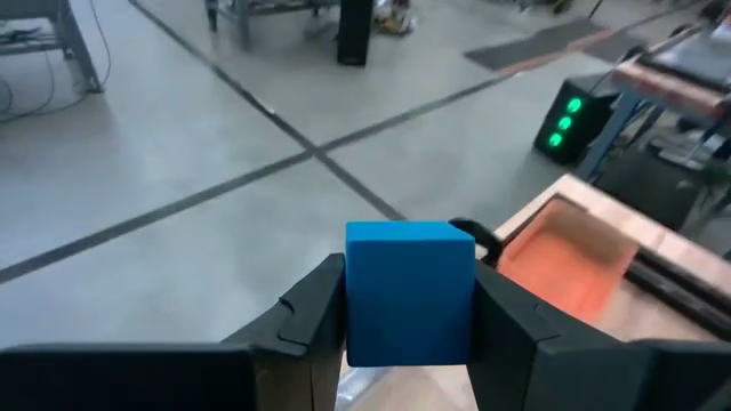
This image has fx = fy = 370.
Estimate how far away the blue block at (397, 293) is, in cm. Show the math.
True size ≈ 2.9 cm
Edge pixels: (346, 293), (472, 293)
Size in the image = 472 - 346 = 126 px
Distance from the camera = focal length · true size / size in the image = 370 · 2.9 / 126 = 8.5 cm
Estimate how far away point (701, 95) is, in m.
1.206
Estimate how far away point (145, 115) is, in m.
2.247
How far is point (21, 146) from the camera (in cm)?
189.2
